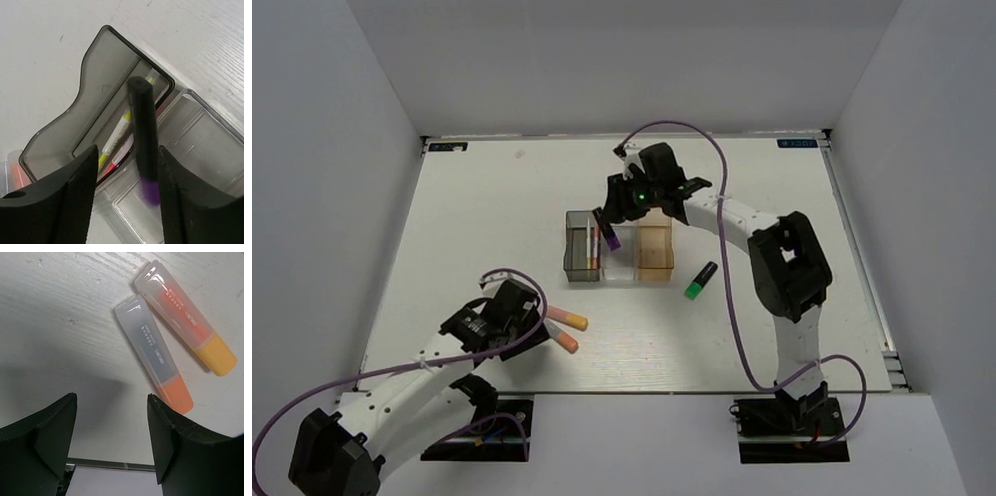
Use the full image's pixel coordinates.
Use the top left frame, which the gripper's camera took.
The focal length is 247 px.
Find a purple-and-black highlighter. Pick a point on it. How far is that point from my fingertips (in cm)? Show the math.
Where the fingertips would meet: at (127, 151), depth: about 14.9 cm
Purple-and-black highlighter: at (143, 133), depth: about 17.4 cm
Forward = object depth - fingertip depth = 17.4 - 14.9 = 2.5 cm
Right of the fingertips: about 1.0 cm
Down from the fingertips: about -1.0 cm
Total distance = sqrt(forward^2 + right^2 + down^2) = sqrt(2.5^2 + 1.0^2 + (-1.0)^2) = 2.9 cm
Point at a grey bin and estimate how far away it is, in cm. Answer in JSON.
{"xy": [56, 143], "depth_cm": 27.0}
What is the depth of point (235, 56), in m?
0.21
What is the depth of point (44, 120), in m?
0.32
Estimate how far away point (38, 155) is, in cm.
25.9
